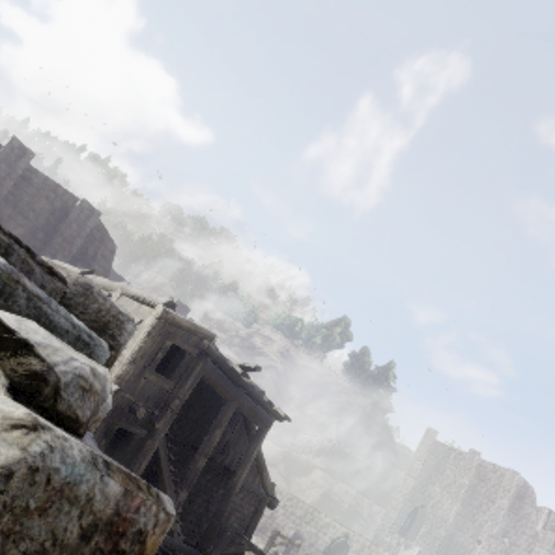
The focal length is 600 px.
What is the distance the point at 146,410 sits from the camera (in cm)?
1715

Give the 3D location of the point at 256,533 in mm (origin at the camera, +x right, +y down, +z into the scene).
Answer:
(-1678, 20571, 46412)

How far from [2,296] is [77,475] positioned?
0.95m

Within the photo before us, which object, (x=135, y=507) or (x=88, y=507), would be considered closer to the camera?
(x=88, y=507)

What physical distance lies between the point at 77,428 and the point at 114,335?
2.20m

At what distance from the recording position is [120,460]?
16.8m

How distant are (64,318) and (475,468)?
224ft

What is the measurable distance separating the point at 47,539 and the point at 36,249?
30221 mm

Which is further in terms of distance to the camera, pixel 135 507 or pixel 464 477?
pixel 464 477

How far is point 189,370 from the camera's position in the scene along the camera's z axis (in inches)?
716

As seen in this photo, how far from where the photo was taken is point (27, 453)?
1.64 metres

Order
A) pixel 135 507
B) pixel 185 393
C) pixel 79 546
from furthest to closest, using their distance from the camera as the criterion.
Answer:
pixel 185 393 → pixel 135 507 → pixel 79 546

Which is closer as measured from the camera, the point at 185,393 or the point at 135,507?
the point at 135,507

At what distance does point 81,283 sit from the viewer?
4.08 metres

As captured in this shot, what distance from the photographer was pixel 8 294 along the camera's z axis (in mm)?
2402

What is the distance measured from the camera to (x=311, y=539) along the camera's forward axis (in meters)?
45.4

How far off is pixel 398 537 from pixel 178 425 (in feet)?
155

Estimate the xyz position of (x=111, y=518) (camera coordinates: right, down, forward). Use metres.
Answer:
(-0.55, 0.80, 1.90)

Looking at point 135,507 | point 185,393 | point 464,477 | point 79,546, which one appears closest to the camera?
point 79,546

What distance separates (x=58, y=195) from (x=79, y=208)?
1.16 metres

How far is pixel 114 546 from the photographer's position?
1932 millimetres

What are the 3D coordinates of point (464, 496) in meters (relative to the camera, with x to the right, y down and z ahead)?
(19.77, 23.52, 62.67)

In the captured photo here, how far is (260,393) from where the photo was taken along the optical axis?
62.8ft
